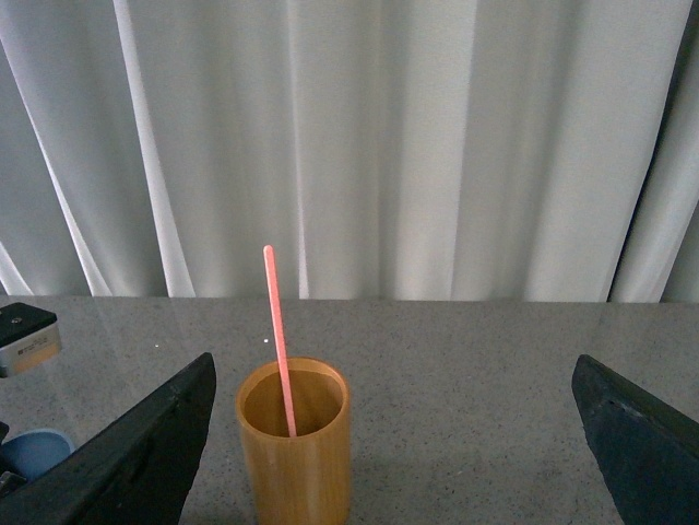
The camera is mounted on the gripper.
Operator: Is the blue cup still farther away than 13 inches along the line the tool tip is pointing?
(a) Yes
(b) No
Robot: (b) No
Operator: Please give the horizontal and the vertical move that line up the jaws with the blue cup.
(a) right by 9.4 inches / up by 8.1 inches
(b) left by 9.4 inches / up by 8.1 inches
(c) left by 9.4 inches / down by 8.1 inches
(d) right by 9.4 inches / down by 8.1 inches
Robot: (c) left by 9.4 inches / down by 8.1 inches
